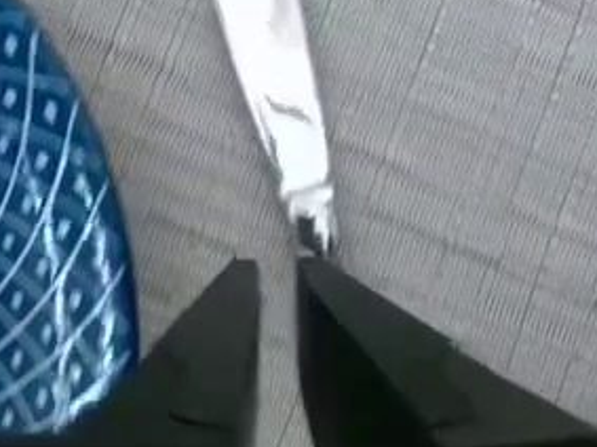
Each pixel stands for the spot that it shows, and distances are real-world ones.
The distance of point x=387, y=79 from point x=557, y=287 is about 2.5 inches.
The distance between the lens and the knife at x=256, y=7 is 6.1 inches.
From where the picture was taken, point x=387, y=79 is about 6.4 inches away.
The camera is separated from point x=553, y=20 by 6.6 inches.
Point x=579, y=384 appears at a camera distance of 6.7 inches.
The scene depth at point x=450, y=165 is 6.5 inches.
